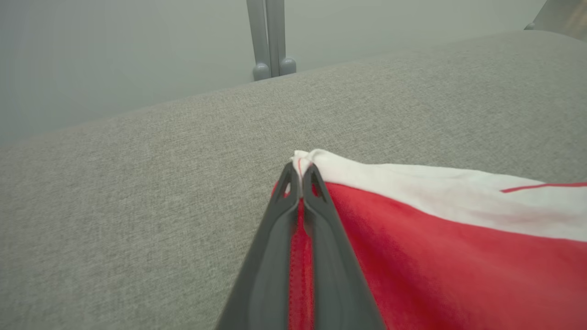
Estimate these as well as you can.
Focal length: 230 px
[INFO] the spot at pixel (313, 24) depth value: 50.2 cm
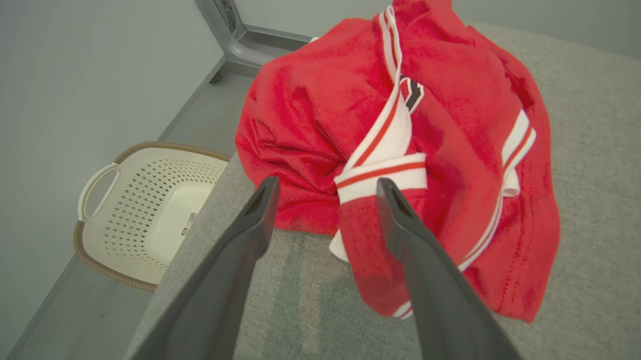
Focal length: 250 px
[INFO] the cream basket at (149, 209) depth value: 52.9 cm
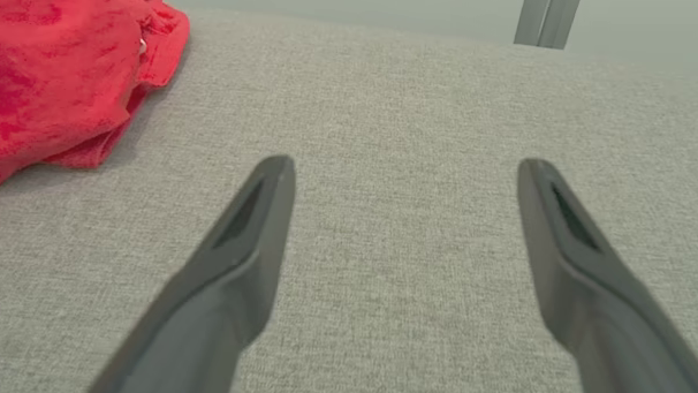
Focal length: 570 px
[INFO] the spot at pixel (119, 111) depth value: 27.9 cm
